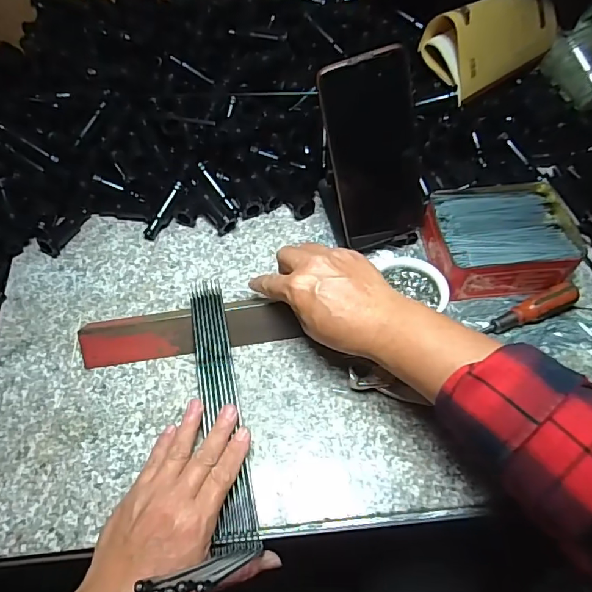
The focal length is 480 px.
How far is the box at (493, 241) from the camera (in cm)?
45.6
